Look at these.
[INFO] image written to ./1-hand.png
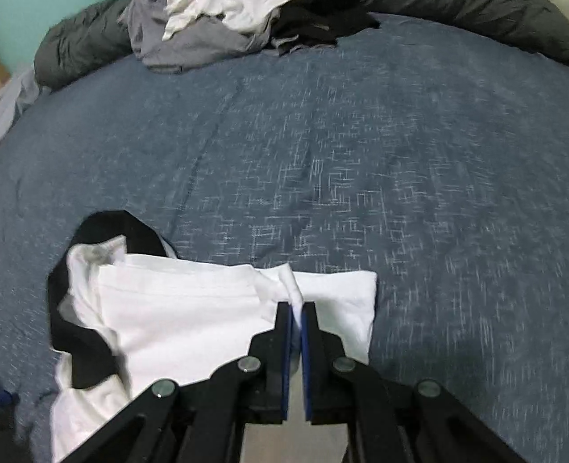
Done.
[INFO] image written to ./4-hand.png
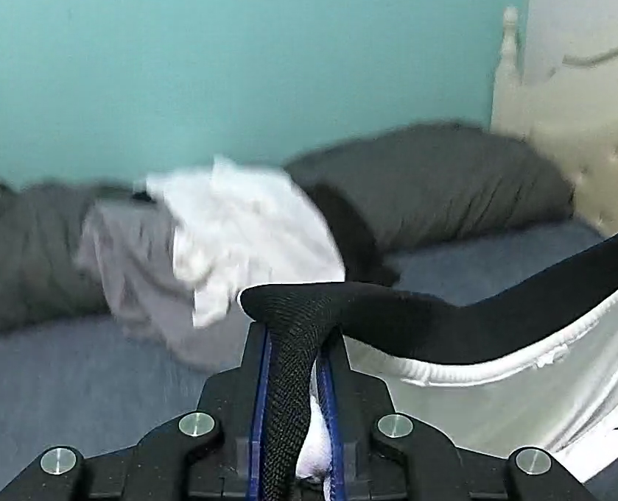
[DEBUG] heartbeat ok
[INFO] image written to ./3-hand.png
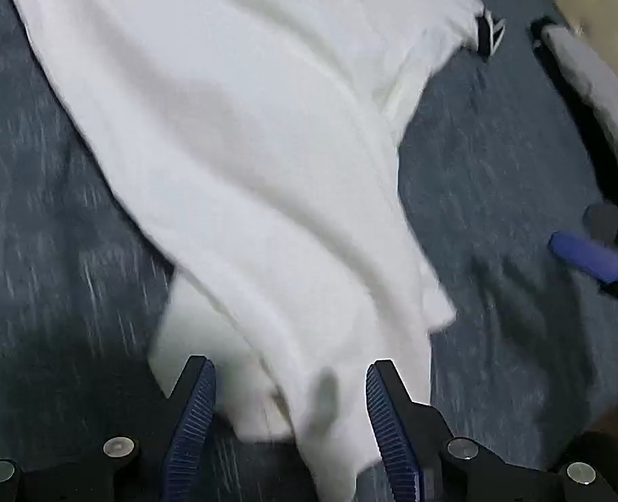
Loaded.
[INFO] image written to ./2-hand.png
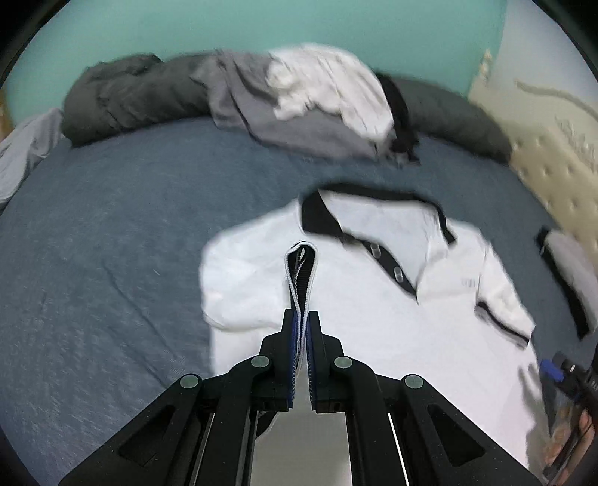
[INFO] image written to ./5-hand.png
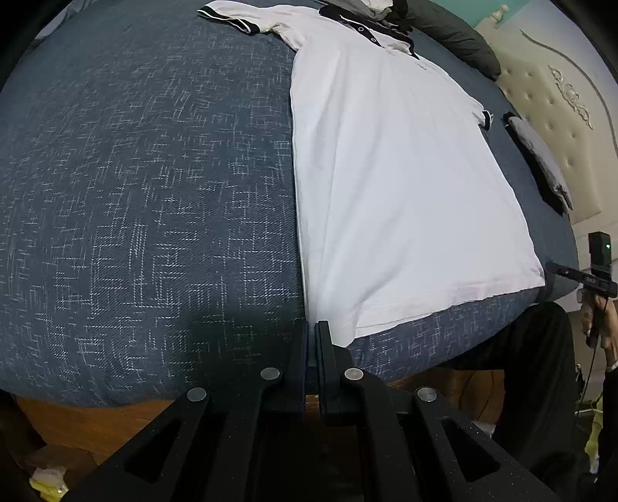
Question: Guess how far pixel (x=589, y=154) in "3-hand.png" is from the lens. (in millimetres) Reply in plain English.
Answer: Somewhere near 569 millimetres.

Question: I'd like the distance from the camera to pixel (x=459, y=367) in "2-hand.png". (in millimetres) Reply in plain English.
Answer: It's roughly 203 millimetres from the lens.

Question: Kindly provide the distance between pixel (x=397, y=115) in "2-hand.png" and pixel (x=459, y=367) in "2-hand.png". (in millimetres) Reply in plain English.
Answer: I'd say 621 millimetres.

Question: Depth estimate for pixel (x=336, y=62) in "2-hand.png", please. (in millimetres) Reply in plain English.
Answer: It's about 439 millimetres away.

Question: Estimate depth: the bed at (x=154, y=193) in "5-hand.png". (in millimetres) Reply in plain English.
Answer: Roughly 131 millimetres.

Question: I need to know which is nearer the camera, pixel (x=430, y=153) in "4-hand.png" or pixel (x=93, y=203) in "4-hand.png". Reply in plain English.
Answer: Pixel (x=93, y=203) in "4-hand.png", it seems.

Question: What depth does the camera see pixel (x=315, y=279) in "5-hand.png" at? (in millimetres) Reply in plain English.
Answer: Around 151 millimetres.

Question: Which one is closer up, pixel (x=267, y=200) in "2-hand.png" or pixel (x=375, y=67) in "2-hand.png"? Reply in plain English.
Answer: Pixel (x=267, y=200) in "2-hand.png" is in front.

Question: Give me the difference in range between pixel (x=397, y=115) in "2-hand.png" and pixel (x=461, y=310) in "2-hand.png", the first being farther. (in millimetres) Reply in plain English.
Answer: Looks like 269 millimetres.

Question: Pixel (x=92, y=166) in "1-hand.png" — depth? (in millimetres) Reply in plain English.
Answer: It's about 310 millimetres away.

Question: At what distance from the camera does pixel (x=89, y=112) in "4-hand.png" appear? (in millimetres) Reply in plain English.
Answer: The camera is 1038 millimetres from pixel (x=89, y=112) in "4-hand.png".

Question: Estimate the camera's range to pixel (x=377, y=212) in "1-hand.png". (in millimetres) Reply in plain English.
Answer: Roughly 205 millimetres.

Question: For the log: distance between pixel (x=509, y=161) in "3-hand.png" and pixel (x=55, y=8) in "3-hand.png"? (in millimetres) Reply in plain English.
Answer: 386 millimetres

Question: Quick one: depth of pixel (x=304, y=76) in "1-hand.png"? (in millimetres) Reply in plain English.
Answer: Close to 334 millimetres.

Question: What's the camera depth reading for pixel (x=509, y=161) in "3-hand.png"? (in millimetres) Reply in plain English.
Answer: It's 369 millimetres away.

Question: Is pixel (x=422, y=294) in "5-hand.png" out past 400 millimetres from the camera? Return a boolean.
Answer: false

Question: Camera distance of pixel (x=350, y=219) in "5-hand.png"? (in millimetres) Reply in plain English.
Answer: Maybe 173 millimetres.

